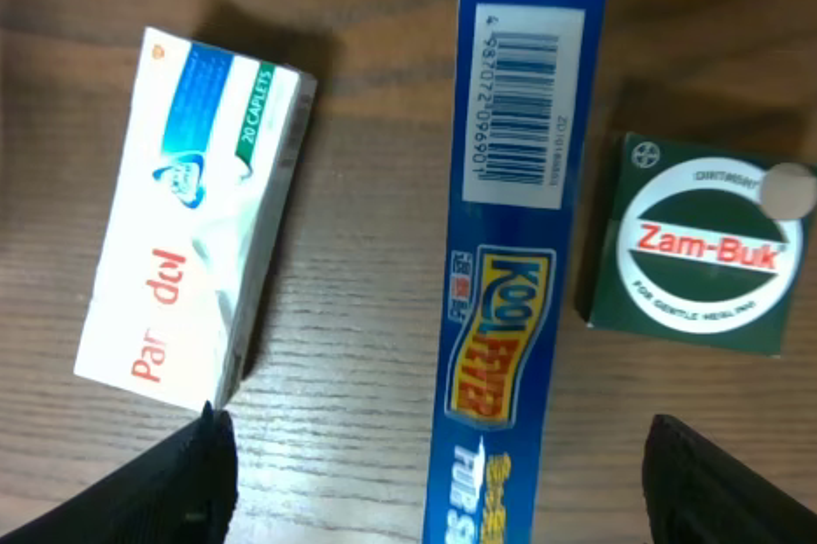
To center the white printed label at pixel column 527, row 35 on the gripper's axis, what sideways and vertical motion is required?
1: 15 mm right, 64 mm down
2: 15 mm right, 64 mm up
2: 15 mm right, 64 mm up
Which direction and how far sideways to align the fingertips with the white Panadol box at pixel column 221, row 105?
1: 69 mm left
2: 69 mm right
1: 69 mm left
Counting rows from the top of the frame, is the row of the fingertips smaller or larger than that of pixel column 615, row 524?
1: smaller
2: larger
1: smaller
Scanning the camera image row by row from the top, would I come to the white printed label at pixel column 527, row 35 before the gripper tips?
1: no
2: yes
2: yes
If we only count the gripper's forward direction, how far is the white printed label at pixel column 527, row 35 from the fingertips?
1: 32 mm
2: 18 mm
1: 32 mm
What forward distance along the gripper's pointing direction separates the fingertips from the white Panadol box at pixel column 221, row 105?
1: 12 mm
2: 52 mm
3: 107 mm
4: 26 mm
3: 107 mm
